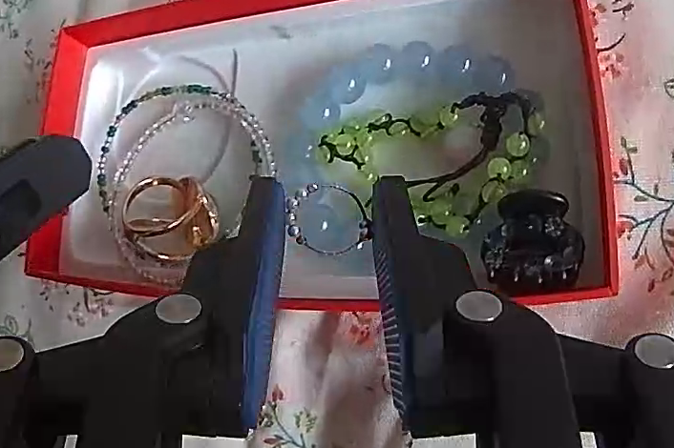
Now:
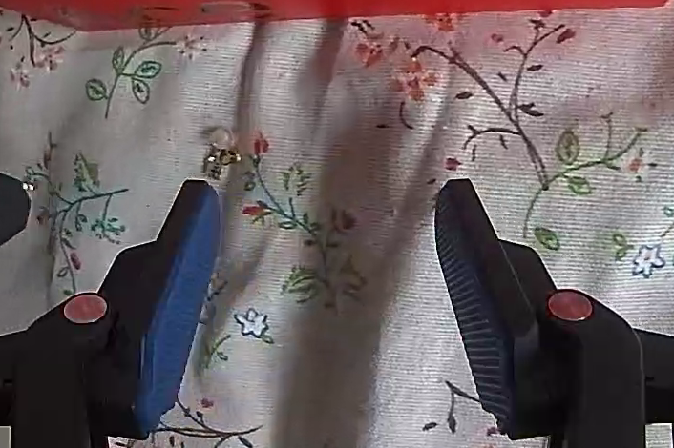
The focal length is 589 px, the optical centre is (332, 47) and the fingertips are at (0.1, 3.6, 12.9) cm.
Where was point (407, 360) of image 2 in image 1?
out of view
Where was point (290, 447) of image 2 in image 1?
out of view
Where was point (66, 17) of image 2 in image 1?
[114, 291]
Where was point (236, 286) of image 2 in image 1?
out of view
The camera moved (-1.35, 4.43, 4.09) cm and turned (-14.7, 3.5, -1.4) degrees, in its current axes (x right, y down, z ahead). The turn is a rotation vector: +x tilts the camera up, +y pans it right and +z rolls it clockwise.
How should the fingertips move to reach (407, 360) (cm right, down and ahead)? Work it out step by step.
Same point in image 1: out of view, so can't triangulate
Depth ≈ 13.0 cm
Right of the camera ≈ 1.9 cm
Down from the camera ≈ 7.8 cm
From the fingertips = (right, down, depth) - fingertips = (1.9, 7.8, 13.0) - (0.1, 3.6, 12.9) = (1.8, 4.2, 0.1) cm
Would closing now pinch that exact spot? no
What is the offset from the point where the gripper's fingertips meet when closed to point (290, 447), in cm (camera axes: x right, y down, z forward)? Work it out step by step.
Same point in image 1: out of view, so can't triangulate
Depth ≈ 13.7 cm
Right of the camera ≈ -1.2 cm
Down from the camera ≈ 11.2 cm
From the fingertips = (right, down, depth) - fingertips = (-1.2, 11.2, 13.7) - (0.1, 3.6, 12.9) = (-1.3, 7.6, 0.8) cm
Would closing now pinch that exact spot? no
